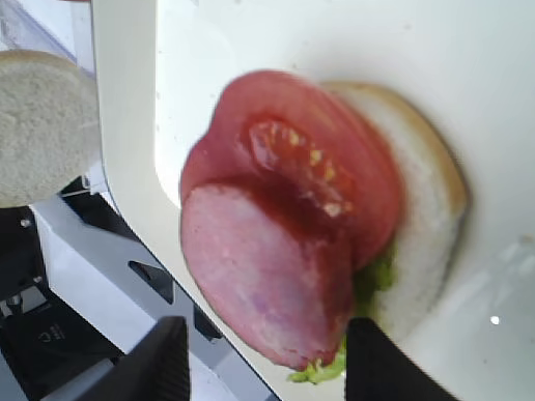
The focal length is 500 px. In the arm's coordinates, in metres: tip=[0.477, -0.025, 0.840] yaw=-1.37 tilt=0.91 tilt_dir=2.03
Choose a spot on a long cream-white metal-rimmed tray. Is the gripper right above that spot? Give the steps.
Long cream-white metal-rimmed tray: at (495, 61)
Spot straight below the gripper: (352, 305)
Error right in the image ≈ 0.005 m
Error up in the image ≈ 0.060 m
Image right, in the arm's axes = (cos(yaw), sin(yaw)) = (cos(-1.37), sin(-1.37)) = (0.199, -0.980)
Image up, in the arm's axes = (-sin(yaw), cos(yaw)) = (0.980, 0.199)
Move = error right × image right + error up × image up = 0.005 × (0.199, -0.980) + 0.060 × (0.980, 0.199) = (0.060, 0.007) m
Target = tip + move = (0.477, -0.025) + (0.060, 0.007) = (0.537, -0.018) m
Length of the move = √(0.060² + 0.007²) = 0.060 m
Lined up (within 0.02 m)? 0.060 ≥ 0.02, so no
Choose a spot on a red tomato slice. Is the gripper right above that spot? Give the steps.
Red tomato slice: at (278, 126)
Spot straight below the gripper: (352, 305)
Error right in the image ≈ -0.031 m
Error up in the image ≈ 0.040 m
Image right, in the arm's axes = (cos(yaw), sin(yaw)) = (cos(-1.37), sin(-1.37)) = (0.199, -0.980)
Image up, in the arm's axes = (-sin(yaw), cos(yaw)) = (0.980, 0.199)
Move = error right × image right + error up × image up = -0.031 × (0.199, -0.980) + 0.040 × (0.980, 0.199) = (0.033, 0.038) m
Target = tip + move = (0.477, -0.025) + (0.033, 0.038) = (0.510, 0.013) m
Length of the move = √(0.033² + 0.038²) = 0.050 m
Lined up (within 0.02 m)? 0.050 ≥ 0.02, so no
